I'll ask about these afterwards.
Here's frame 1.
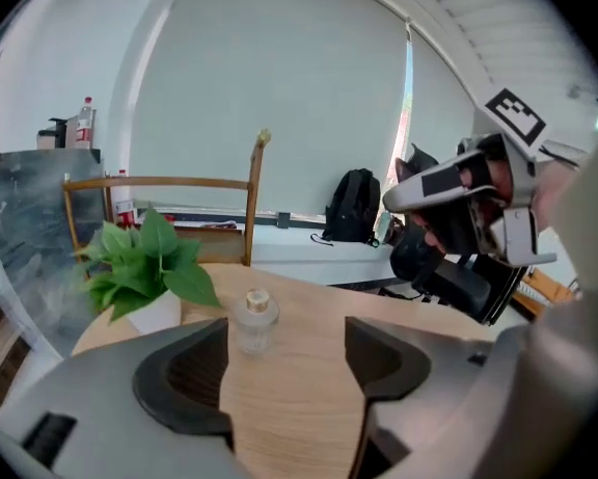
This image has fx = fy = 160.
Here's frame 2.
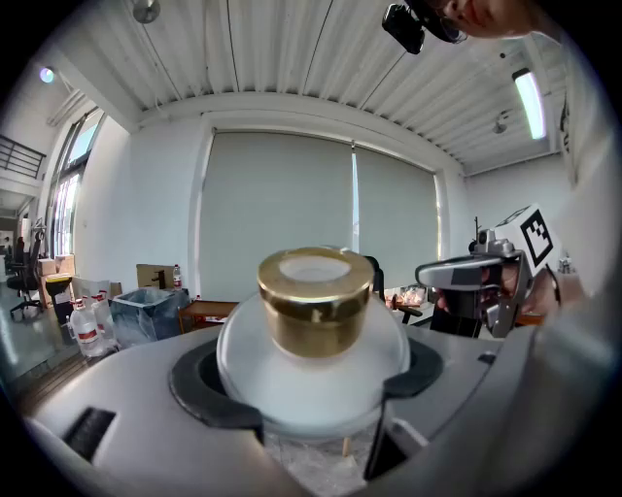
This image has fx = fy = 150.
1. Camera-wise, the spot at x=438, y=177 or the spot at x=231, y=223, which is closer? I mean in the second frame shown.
The spot at x=231, y=223
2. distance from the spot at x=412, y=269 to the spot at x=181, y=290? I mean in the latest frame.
301.8 centimetres
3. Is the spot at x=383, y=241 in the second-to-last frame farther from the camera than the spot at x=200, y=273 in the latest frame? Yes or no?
No
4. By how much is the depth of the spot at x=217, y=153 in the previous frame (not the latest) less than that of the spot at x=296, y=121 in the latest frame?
76.5 centimetres
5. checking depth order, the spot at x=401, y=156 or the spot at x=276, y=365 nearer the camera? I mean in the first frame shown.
The spot at x=276, y=365
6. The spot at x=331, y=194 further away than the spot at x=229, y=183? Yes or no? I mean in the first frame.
Yes
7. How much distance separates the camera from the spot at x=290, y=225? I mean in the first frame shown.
112.1 centimetres
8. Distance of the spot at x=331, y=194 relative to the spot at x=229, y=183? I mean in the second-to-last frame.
80.9 centimetres
